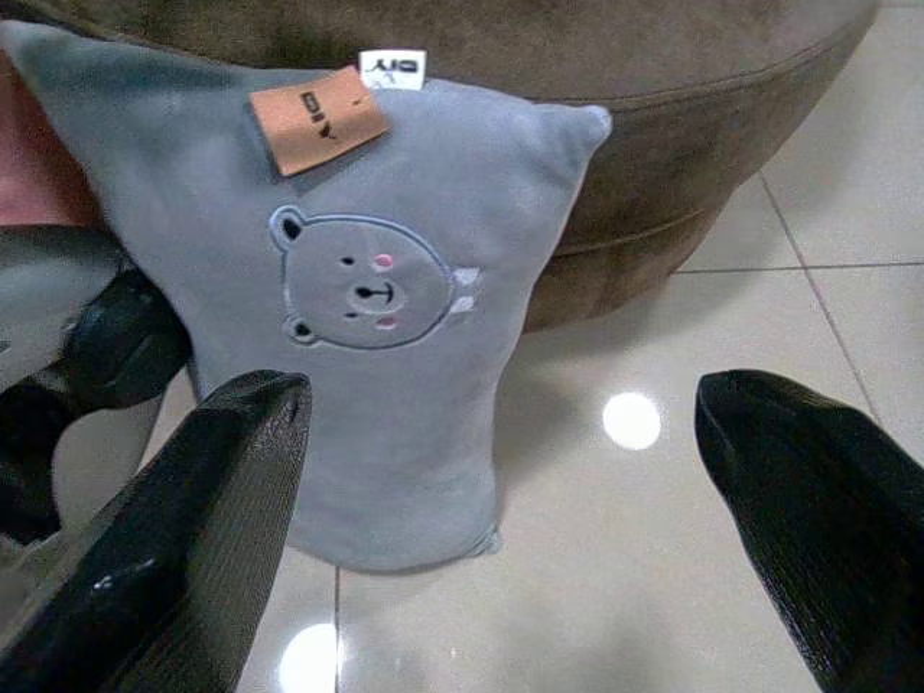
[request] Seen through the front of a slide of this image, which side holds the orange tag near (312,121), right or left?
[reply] left
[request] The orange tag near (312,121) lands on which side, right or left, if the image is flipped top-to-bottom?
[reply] left
